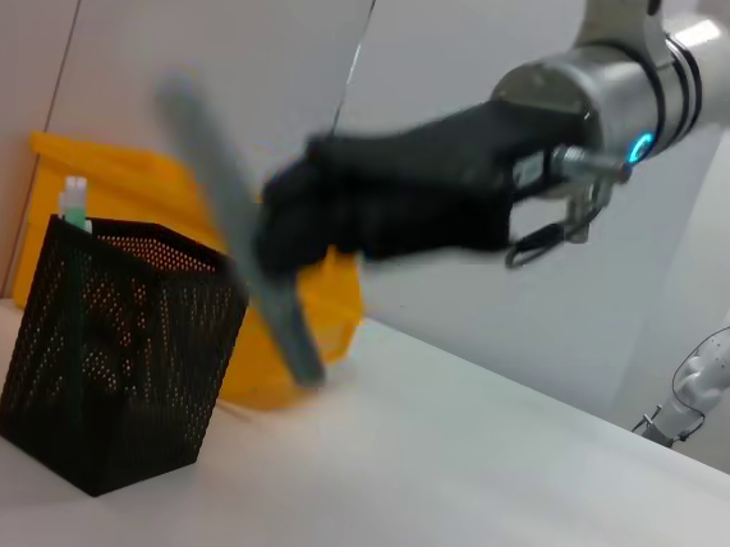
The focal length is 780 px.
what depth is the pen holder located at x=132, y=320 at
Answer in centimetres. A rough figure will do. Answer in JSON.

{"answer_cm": 34}

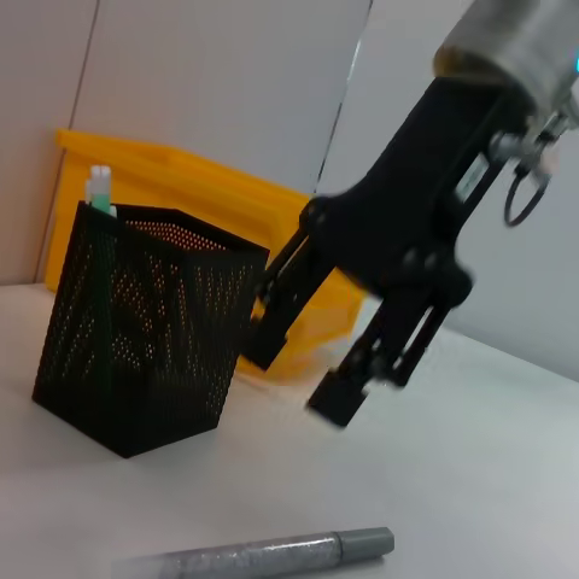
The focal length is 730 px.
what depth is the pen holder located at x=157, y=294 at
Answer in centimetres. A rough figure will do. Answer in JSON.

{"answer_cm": 35}

